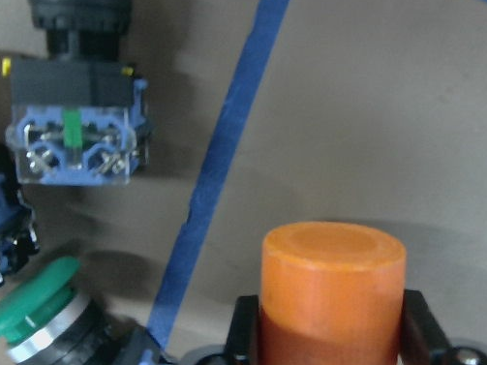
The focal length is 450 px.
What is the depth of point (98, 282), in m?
0.17
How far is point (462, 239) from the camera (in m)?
0.19
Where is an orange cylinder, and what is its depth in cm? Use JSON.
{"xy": [333, 277], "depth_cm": 12.2}
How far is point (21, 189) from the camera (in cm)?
16.5
